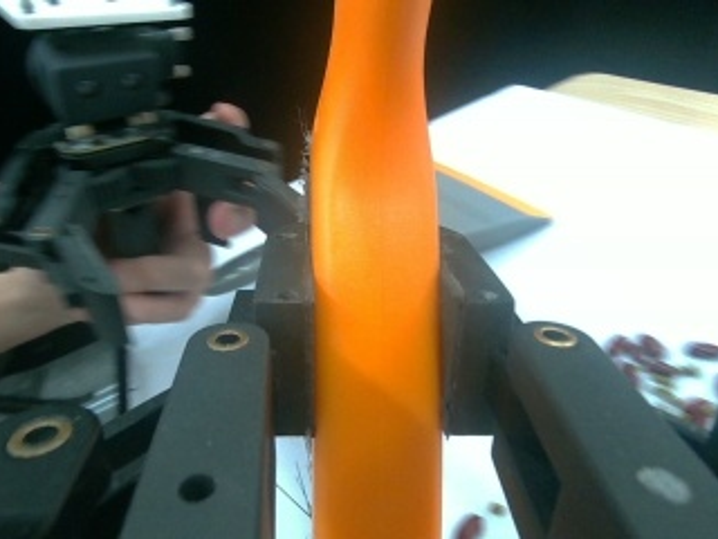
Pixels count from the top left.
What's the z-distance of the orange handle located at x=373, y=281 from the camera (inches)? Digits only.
3.1
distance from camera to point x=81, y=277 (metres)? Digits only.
0.145
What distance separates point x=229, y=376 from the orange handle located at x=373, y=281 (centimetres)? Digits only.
2.7
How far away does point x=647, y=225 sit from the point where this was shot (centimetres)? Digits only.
34.4
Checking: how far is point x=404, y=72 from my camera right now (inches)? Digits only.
3.1
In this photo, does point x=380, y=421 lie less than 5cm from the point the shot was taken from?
No
